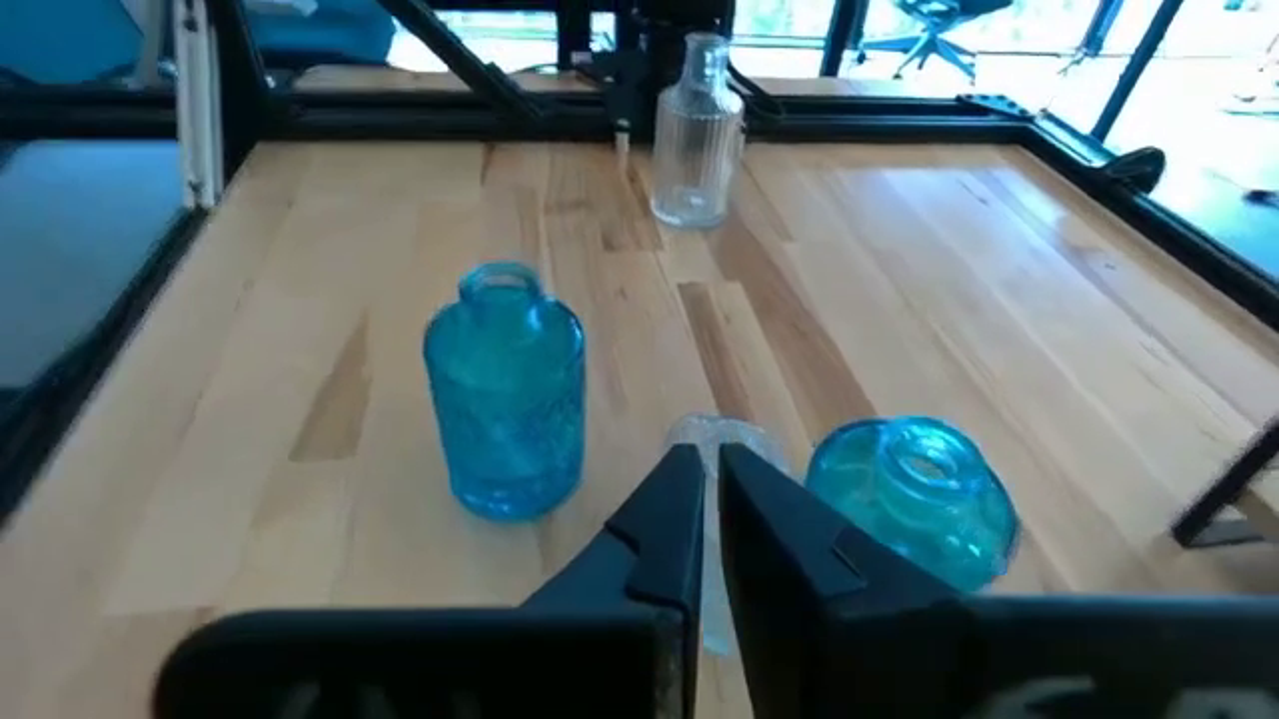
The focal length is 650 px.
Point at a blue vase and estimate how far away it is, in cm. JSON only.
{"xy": [504, 346], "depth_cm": 24.4}
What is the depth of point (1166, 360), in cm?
41.5
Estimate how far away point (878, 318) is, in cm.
42.4
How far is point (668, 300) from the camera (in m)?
0.421
